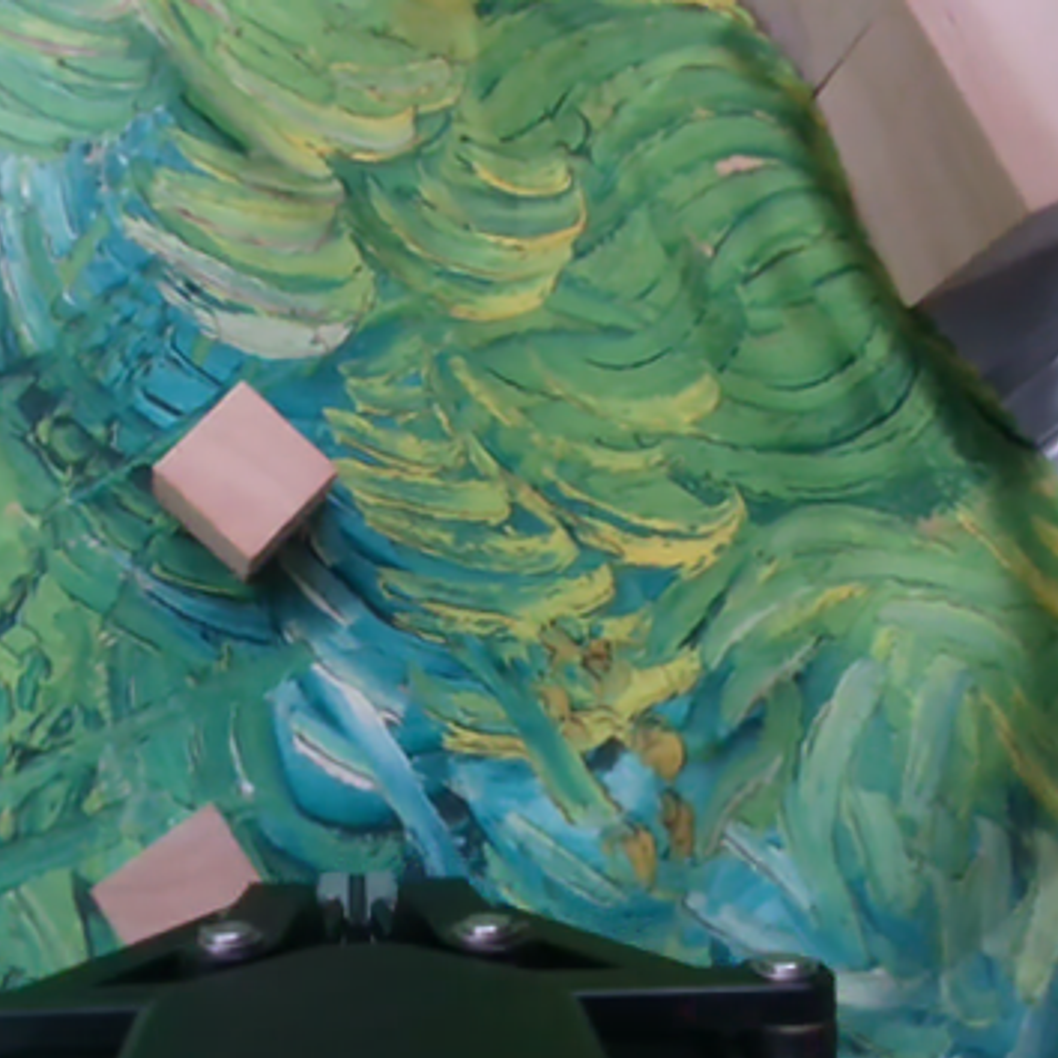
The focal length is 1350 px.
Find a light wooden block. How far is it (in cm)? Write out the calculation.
Position in the image: (189, 871)
Edge pixels: (114, 925), (238, 842)
Span in the image = √((238 − 114)² + (925 − 842)²) = 149 px
True span ≈ 3.0 cm
Depth = focal length × true span ÷ span in the image = 1350 × 3.0 ÷ 149 = 27.2 cm
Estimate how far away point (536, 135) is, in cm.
35.5
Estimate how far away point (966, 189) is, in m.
0.322
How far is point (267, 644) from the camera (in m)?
0.322
